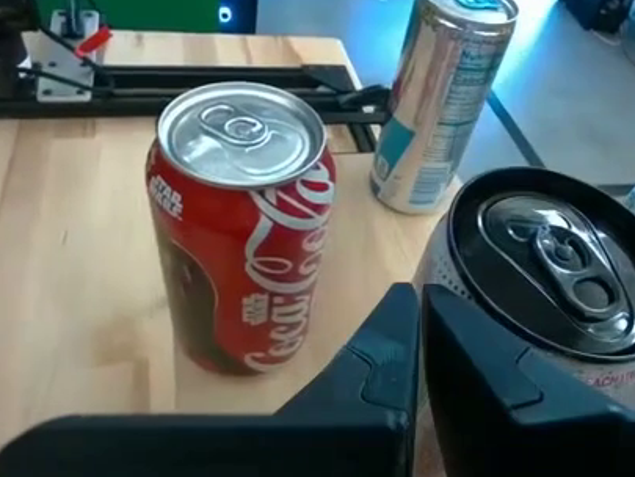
Of the point at 489,116 and the point at 505,338, which one is farther from the camera? Answer in a sentence.
Ranking the point at 505,338 and the point at 489,116 by depth, the farther comes out as the point at 489,116.
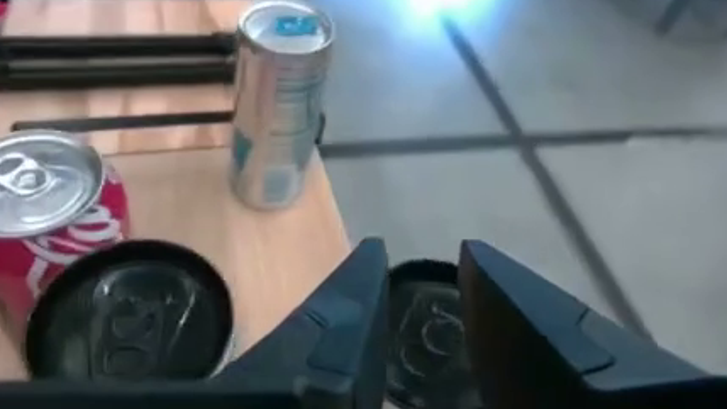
Of the point at 558,34 and the point at 110,263, which one is farther from the camera? Answer in a sentence.
Ranking the point at 110,263 and the point at 558,34 by depth, the farther comes out as the point at 558,34.
